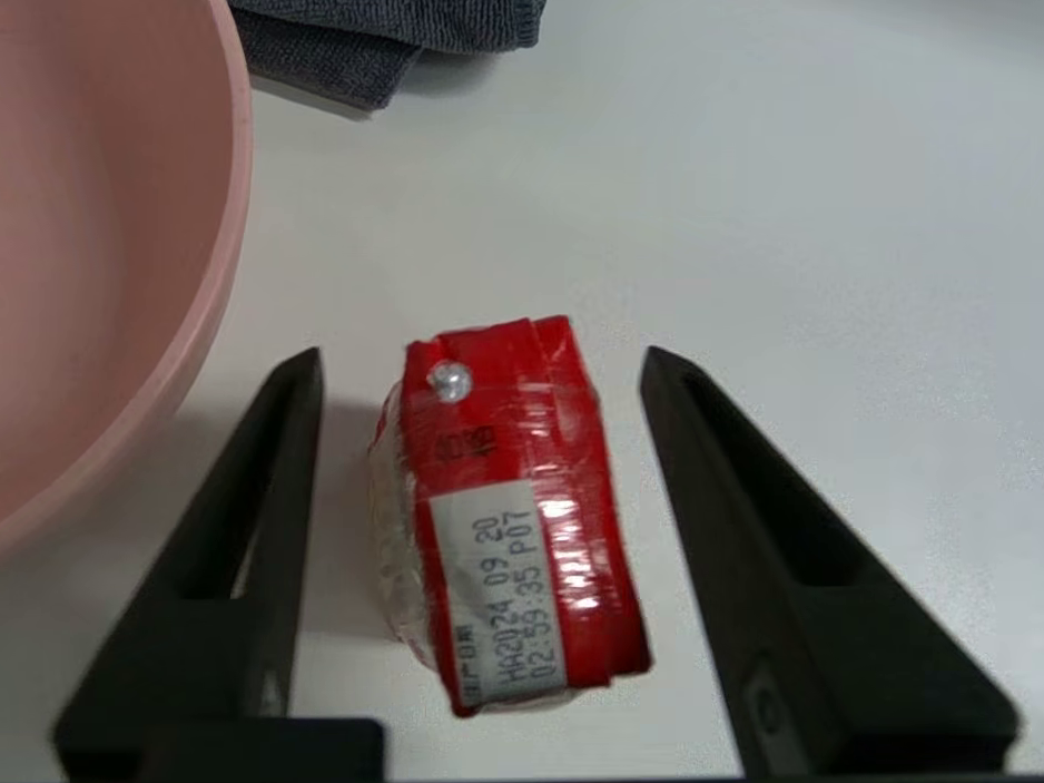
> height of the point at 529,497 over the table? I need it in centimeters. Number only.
8.3
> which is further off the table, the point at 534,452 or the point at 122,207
point at 534,452
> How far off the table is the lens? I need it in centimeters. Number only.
17.8
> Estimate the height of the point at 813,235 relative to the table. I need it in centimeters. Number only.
0.0
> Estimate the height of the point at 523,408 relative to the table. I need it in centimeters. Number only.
8.2
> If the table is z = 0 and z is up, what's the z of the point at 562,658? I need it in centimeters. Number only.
8.2
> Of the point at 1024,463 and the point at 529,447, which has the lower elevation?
point at 1024,463
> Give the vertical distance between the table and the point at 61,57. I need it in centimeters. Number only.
3.2
